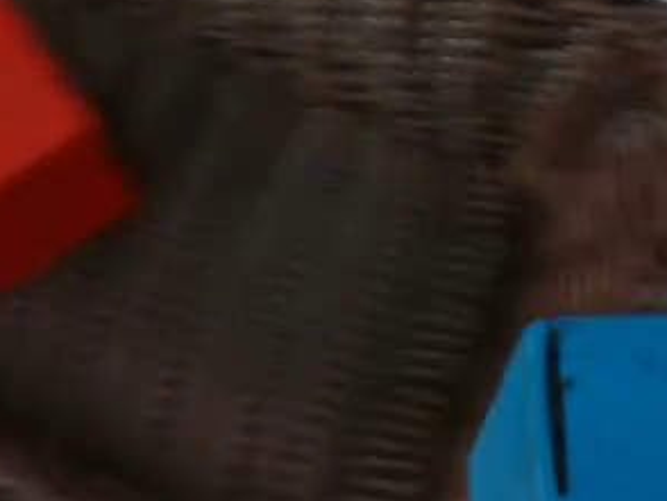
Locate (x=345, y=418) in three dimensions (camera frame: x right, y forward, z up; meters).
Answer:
(0.003, 0.361, -0.044)

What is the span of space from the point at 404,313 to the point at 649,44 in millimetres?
94

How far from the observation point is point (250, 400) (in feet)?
1.196

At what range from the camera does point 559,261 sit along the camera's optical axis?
1.231 feet

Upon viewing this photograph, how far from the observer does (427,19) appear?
1.227 feet

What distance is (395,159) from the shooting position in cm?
39.3

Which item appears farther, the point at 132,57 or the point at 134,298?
the point at 132,57

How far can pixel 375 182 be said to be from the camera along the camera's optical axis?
0.390 meters

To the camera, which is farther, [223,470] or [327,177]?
[327,177]

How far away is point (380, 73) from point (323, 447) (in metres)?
0.109

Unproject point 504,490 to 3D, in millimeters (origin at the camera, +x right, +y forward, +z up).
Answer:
(16, 130, -23)

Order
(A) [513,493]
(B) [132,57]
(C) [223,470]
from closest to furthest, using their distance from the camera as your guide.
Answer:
1. (A) [513,493]
2. (C) [223,470]
3. (B) [132,57]

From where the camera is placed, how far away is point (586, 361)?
112mm

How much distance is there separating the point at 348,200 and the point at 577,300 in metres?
0.071

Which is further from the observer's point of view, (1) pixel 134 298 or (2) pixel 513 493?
(1) pixel 134 298

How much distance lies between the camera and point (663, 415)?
110 mm

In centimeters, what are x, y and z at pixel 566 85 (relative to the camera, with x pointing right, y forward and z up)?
(6.1, 36.7, 4.3)

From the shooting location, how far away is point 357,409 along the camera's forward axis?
0.362 meters

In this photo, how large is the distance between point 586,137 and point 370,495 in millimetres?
112

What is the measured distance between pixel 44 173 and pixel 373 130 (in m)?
0.102

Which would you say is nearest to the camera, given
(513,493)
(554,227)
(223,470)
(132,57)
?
(513,493)

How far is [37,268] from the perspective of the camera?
0.376 meters

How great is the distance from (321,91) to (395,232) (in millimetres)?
50
